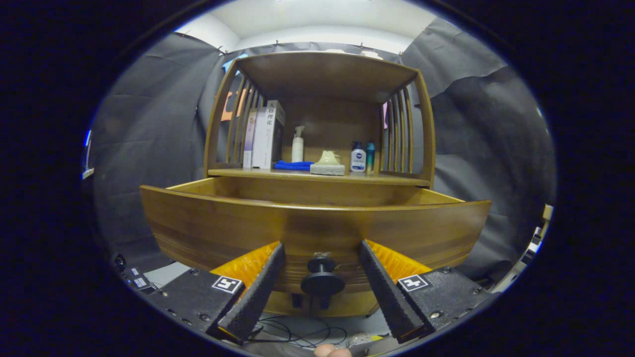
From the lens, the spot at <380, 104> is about 0.634 meters away.
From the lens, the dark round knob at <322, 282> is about 0.096 meters away.
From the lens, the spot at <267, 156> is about 0.501 meters away.
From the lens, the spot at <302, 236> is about 0.139 meters away.
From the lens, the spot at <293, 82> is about 0.486 meters away.
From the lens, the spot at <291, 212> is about 0.136 meters away.
